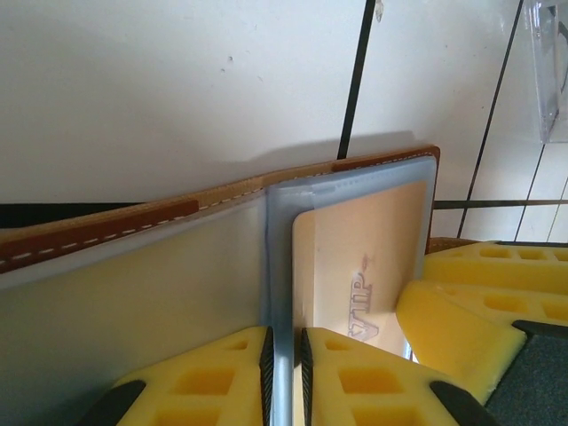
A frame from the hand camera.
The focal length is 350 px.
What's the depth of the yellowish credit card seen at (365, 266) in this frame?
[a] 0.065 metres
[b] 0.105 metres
[b]
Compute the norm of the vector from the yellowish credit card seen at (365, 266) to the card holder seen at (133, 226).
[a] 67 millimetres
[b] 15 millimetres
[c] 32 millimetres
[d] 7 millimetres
[a]
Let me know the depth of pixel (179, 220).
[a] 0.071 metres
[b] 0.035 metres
[a]
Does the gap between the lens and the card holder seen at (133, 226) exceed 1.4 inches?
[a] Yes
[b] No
[a]
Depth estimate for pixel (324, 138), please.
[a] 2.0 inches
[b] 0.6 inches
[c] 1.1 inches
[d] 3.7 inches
[d]
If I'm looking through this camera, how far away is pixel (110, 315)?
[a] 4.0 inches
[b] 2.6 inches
[b]
